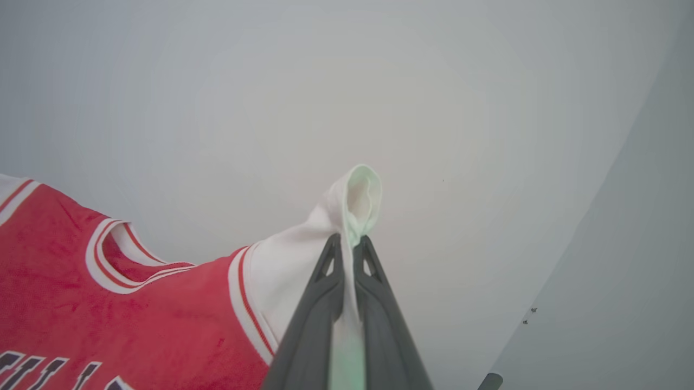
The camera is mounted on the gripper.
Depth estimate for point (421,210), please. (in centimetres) Around 40.0cm.
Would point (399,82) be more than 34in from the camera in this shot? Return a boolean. false
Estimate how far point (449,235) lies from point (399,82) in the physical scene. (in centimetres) Close to 23.0cm.
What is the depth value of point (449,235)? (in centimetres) Point (449,235) sits about 40.6cm away.
